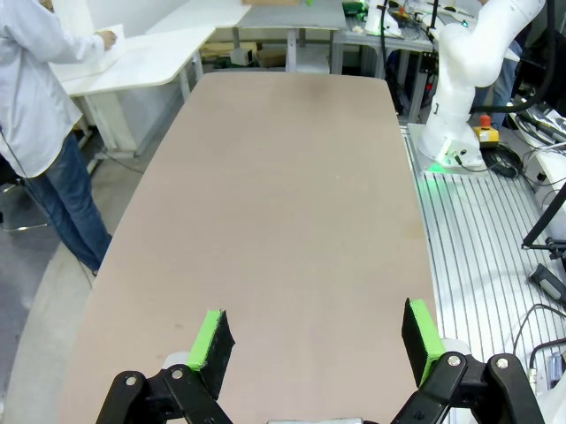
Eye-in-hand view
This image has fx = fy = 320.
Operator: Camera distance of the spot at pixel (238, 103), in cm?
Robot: Around 86.0 centimetres
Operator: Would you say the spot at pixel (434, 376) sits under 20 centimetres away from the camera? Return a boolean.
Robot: True
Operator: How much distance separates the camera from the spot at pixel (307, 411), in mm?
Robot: Around 389 millimetres
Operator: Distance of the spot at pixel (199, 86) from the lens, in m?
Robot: Around 0.941 metres
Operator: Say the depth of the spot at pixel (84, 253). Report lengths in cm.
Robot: Around 135.4 centimetres
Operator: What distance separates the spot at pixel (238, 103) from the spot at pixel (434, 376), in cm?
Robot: Around 88.1 centimetres
